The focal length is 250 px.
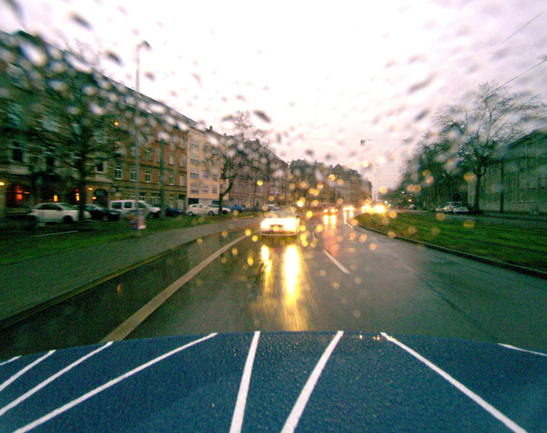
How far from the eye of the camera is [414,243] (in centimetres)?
990

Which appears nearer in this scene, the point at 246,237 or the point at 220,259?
the point at 220,259

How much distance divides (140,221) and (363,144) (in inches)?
578

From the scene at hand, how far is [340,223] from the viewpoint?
70.8 feet

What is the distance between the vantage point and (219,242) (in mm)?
11443

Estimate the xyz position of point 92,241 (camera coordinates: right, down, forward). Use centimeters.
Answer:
(-789, 105, 1019)

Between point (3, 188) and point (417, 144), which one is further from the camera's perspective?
point (417, 144)

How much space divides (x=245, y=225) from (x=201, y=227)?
4.30 meters

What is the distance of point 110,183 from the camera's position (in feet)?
98.4

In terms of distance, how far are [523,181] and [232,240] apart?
55336 mm

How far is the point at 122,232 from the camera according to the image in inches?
508

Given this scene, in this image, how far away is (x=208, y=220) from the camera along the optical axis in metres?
22.3

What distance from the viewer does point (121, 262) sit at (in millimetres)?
6838

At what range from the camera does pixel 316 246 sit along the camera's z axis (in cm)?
1017

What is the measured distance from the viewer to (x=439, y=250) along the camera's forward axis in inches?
335

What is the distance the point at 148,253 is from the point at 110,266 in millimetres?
1790

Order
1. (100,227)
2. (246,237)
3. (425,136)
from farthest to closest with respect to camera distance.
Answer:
(425,136) > (100,227) > (246,237)

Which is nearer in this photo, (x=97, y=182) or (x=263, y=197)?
(x=97, y=182)

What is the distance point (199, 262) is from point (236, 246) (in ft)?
9.49

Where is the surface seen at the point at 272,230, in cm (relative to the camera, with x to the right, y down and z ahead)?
(-10, 67, 1214)

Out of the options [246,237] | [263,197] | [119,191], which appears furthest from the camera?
[263,197]

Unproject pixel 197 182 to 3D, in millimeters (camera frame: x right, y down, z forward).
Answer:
(-14556, -6497, 45269)

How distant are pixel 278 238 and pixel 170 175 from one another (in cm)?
3288
